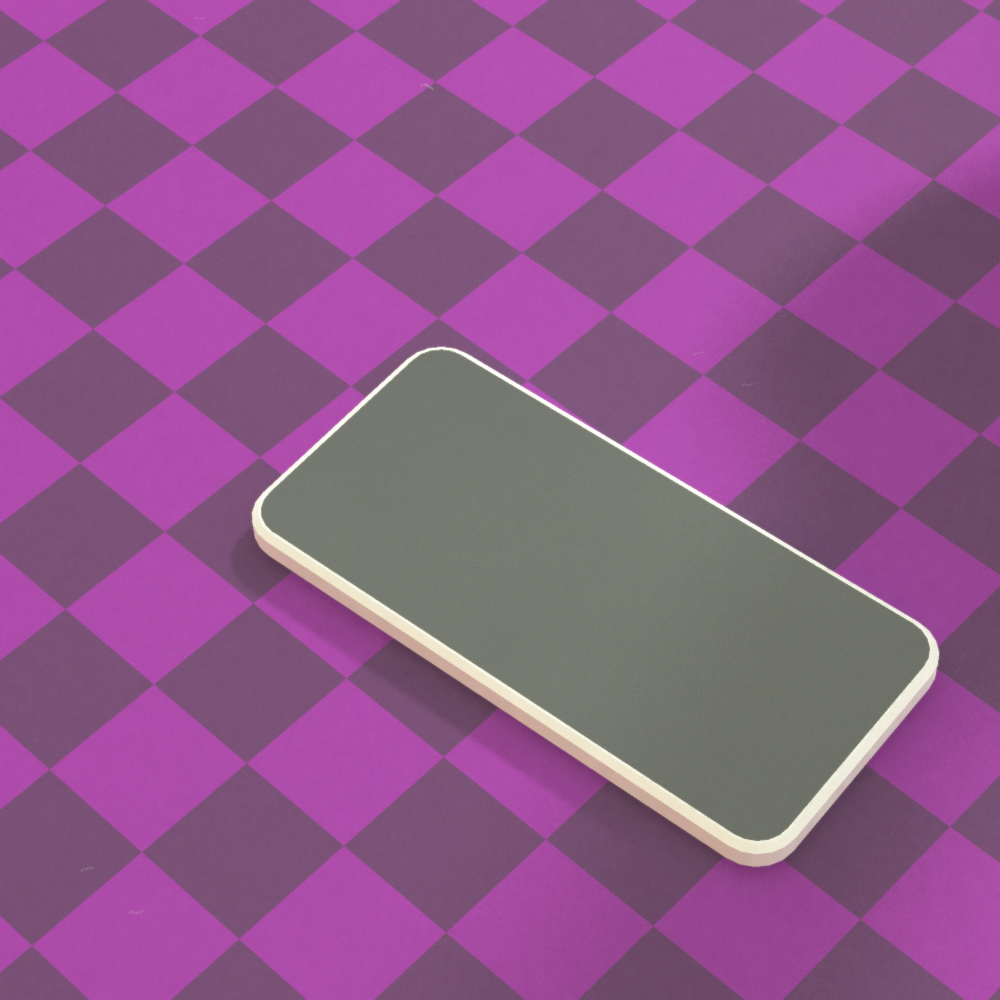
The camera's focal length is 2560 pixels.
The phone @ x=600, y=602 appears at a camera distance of 542 mm.
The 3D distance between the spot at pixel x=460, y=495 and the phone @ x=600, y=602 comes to 42 mm.
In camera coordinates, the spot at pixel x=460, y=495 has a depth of 561 mm.
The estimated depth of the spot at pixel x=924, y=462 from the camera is 575 mm.
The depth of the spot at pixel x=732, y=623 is 538 mm.
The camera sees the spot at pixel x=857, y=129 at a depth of 641 mm.
